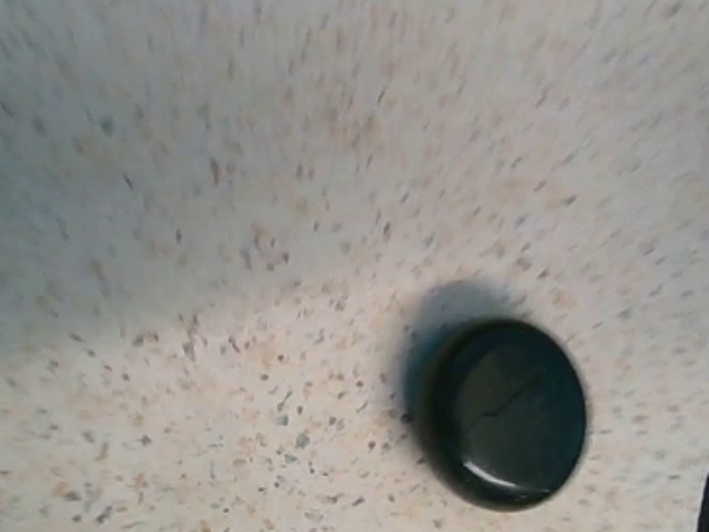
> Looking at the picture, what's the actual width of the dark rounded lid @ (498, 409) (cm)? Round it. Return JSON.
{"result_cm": 5}
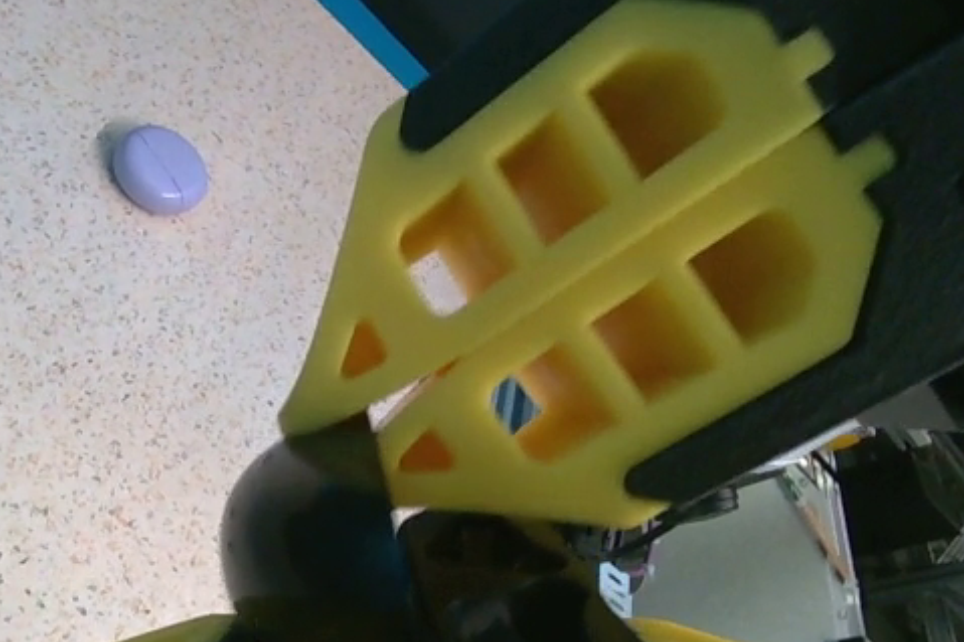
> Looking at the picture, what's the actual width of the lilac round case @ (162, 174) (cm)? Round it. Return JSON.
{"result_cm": 5}
